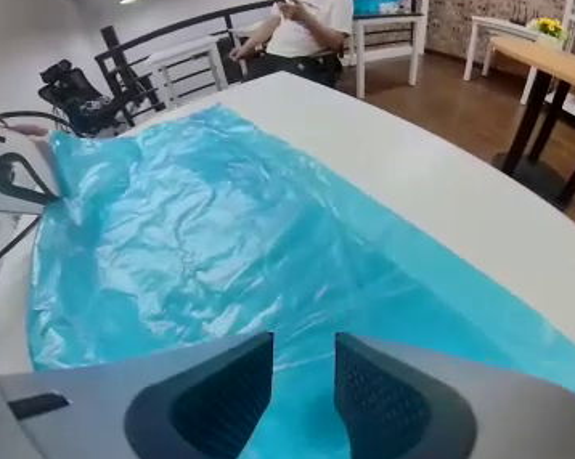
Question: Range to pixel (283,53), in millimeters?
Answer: 1212

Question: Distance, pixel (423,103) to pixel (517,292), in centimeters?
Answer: 236.0

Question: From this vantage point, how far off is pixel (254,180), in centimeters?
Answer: 24.6

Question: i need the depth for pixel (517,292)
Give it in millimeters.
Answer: 121

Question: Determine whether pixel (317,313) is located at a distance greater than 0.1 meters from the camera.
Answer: Yes

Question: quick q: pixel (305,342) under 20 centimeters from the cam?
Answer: Yes

